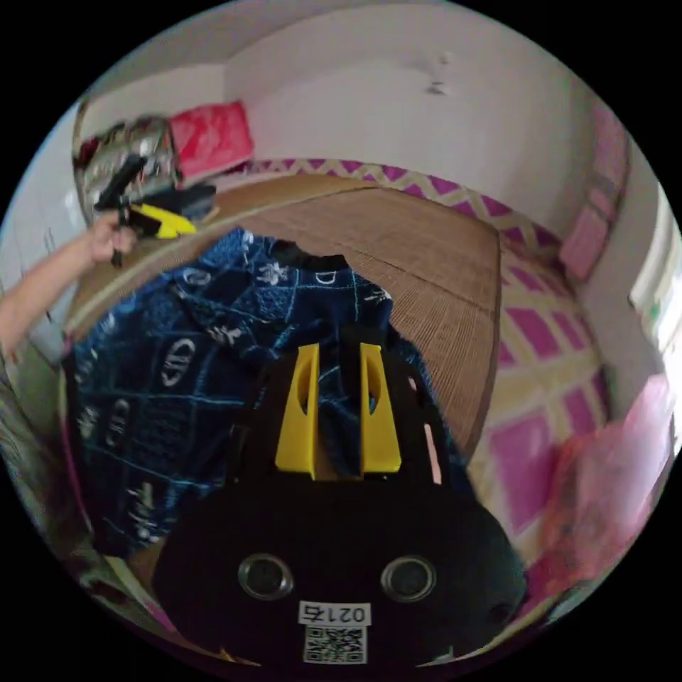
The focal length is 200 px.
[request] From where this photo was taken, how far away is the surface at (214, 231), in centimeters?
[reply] About 54.0 cm.
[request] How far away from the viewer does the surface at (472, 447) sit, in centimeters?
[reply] About 20.4 cm.
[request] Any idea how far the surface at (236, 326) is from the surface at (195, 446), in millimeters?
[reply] About 180 mm.
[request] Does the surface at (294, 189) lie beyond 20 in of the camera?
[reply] Yes.
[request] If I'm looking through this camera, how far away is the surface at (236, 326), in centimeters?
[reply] About 28.3 cm.
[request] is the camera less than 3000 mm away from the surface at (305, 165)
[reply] Yes.
